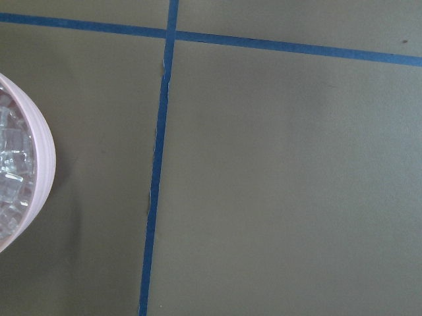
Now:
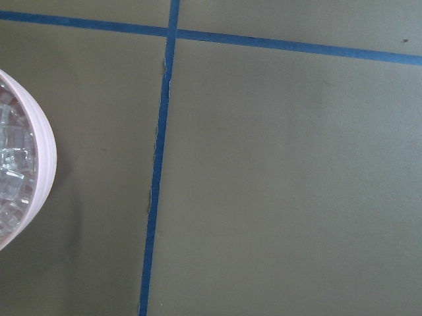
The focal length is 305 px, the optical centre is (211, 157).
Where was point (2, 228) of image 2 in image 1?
[2, 230]
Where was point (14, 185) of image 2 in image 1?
[13, 188]
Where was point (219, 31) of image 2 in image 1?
[218, 33]
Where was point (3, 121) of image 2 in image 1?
[2, 124]
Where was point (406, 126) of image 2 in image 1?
[406, 127]
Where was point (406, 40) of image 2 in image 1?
[405, 41]
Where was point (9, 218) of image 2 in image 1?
[8, 220]
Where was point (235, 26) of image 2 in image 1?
[234, 28]
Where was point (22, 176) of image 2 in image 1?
[21, 179]
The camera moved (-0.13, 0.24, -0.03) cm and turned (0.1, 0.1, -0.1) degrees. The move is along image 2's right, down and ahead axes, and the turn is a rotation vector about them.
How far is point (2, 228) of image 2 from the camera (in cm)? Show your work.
Match in image 1: (2, 230)
Lens distortion: small
Corrected for the turn = (2, 230) rotated by (-0.1, -0.1, 0.1) degrees = (1, 230)
Parallax in y = 230 - 228 = 2 px, too small to triangulate
Depth by eye ≈ 29.0 cm
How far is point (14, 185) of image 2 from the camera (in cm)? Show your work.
Match in image 1: (13, 188)
Lens distortion: small
Corrected for the turn = (13, 188) rotated by (-0.1, -0.1, 0.1) degrees = (12, 188)
Parallax in y = 188 - 185 = 3 px, too small to triangulate
Depth by eye ≈ 29.2 cm
